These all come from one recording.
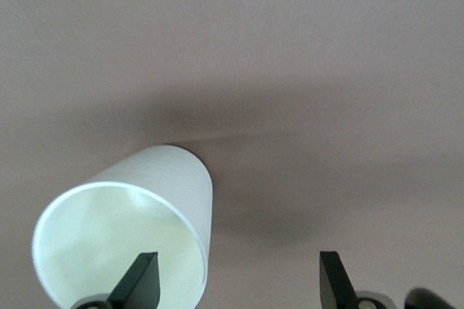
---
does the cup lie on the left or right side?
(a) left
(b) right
a
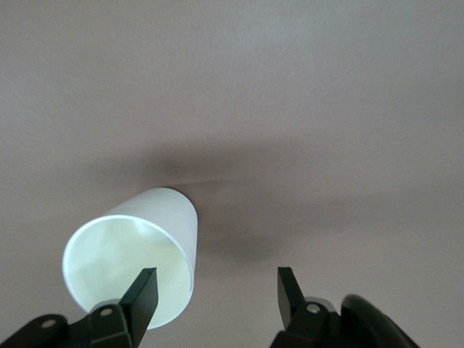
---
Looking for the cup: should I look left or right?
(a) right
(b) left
b
